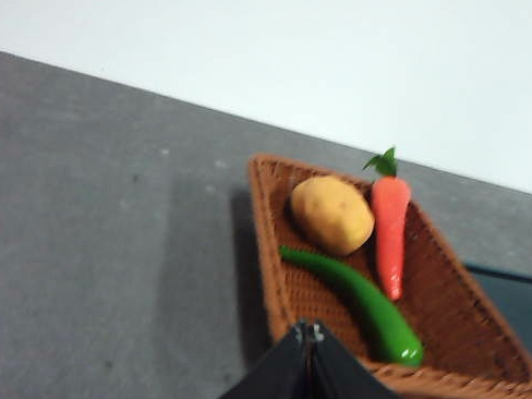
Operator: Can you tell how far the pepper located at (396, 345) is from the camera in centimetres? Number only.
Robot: 34.4
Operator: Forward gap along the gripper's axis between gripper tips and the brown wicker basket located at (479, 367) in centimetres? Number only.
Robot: 19.6
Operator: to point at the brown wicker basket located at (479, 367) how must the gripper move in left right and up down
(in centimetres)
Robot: right: 12.6, down: 14.8
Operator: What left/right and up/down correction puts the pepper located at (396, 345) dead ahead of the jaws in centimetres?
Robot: right: 6.1, down: 11.9
